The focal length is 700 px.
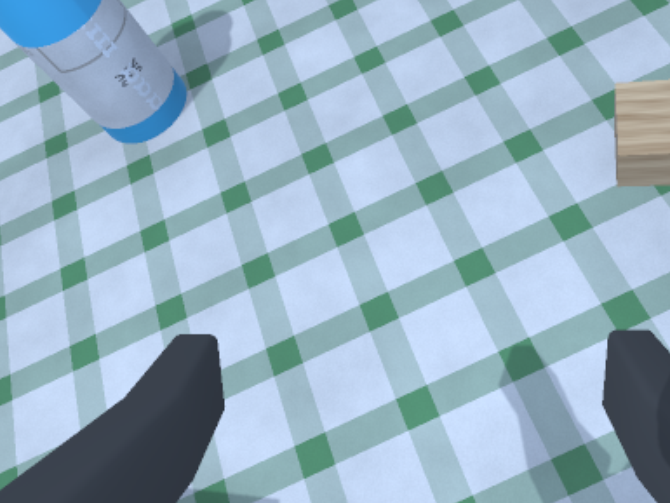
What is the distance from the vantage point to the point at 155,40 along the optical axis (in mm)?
445

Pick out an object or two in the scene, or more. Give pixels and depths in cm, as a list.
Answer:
- bottle (65, 18): 33.2 cm

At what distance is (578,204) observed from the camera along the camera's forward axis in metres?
0.307

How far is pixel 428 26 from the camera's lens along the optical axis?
1.248 ft

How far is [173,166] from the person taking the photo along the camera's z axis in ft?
1.292

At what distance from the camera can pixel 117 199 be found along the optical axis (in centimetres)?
39.6

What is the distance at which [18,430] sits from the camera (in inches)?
13.76

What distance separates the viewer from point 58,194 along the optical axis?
1.351 ft

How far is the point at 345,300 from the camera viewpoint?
0.324m
